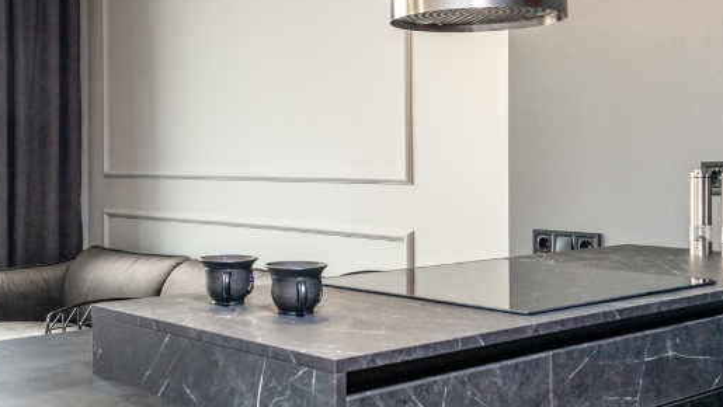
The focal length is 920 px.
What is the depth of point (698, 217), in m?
2.154
